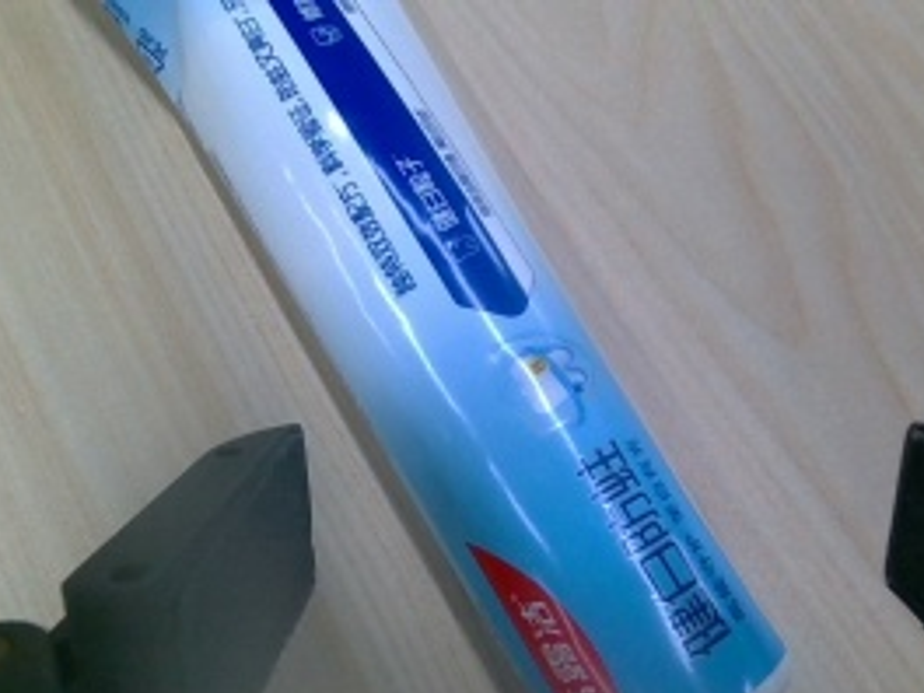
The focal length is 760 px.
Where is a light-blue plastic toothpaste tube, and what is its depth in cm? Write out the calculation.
Position in the image: (302, 82)
Endpoints: (393, 457), (587, 338)
Span in pixels = sqrt((587 - 393)**2 + (457 - 338)**2) = 228 px
Physical span ~ 3.6 cm
Depth = focal length * physical span / span in pixels = 760 * 3.6 / 228 = 12.0 cm
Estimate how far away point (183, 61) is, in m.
0.135
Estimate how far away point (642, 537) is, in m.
0.107
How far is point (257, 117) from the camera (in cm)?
12.6
